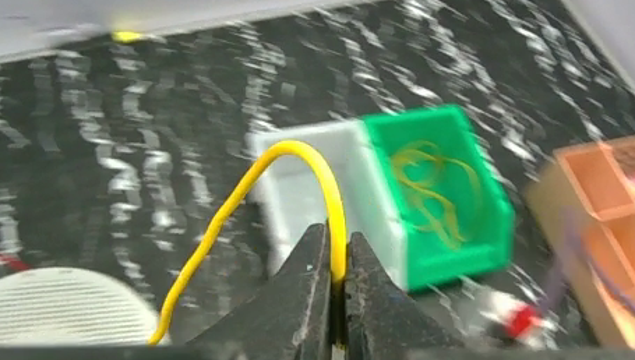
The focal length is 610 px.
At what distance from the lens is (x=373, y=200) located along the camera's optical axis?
0.618 meters

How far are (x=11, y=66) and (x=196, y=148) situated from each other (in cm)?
23.6

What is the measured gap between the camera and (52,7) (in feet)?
2.315

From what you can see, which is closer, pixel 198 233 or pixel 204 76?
pixel 198 233

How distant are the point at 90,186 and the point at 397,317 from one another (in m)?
0.606

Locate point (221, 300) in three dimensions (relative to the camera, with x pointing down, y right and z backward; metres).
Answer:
(0.118, -0.093, -0.600)

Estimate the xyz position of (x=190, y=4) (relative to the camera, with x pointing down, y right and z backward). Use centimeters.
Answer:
(-22.5, -16.2, -77.8)

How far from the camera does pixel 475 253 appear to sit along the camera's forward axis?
24.37 inches

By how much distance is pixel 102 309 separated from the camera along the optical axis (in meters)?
0.511

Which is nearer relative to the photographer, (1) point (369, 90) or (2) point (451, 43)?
(1) point (369, 90)

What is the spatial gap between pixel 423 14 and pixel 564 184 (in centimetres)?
34.5

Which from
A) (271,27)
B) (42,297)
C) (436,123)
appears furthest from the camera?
(271,27)

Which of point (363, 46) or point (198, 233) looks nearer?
point (198, 233)

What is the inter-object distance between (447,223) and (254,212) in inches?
8.47

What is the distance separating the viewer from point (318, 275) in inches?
4.31

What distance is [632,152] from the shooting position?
700mm

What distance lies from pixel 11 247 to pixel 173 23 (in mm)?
340

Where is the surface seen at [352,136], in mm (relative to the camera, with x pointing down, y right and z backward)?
(-47, 38, -641)

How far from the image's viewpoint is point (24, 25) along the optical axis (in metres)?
0.711

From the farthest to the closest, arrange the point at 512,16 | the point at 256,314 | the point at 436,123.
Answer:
the point at 512,16 → the point at 436,123 → the point at 256,314

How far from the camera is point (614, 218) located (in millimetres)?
626

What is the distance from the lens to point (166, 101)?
0.712 m

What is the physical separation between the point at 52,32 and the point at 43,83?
70 mm
